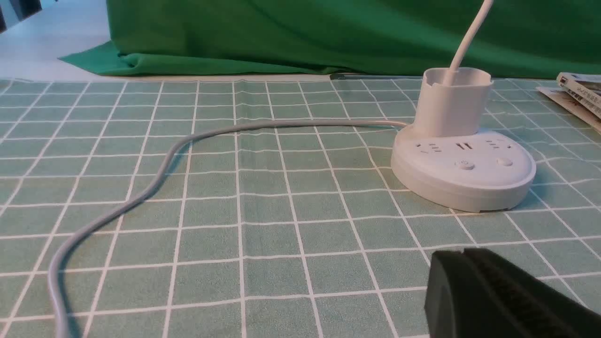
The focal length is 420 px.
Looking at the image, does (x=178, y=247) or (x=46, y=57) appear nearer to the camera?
(x=178, y=247)

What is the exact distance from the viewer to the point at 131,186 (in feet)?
1.296

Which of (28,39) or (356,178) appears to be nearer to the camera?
(356,178)

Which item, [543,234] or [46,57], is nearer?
[543,234]

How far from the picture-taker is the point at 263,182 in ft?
1.346

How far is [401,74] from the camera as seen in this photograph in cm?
66.5

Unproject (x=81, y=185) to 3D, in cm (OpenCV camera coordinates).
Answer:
(-20.3, 1.1, 39.3)

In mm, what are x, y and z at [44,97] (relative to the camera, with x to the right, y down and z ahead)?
(-325, -96, 537)

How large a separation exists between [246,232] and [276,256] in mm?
37

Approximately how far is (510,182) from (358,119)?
0.208 meters

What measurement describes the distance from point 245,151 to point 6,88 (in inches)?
13.96

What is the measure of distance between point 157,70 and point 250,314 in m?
0.446

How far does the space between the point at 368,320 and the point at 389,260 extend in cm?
6.0

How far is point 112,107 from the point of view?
52.5 centimetres

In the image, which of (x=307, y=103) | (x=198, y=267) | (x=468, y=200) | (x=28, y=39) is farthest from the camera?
(x=28, y=39)

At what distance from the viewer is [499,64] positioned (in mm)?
666

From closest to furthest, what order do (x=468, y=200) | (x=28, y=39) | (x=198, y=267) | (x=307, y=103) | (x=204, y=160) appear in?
(x=198, y=267) → (x=468, y=200) → (x=204, y=160) → (x=307, y=103) → (x=28, y=39)

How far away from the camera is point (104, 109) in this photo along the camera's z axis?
51.9cm

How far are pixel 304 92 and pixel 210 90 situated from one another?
0.426 ft

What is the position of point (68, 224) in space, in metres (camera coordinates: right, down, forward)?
(-0.191, 0.041, 0.349)

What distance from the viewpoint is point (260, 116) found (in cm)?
52.8

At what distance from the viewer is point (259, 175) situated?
0.419 metres

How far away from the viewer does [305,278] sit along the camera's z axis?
0.312 meters
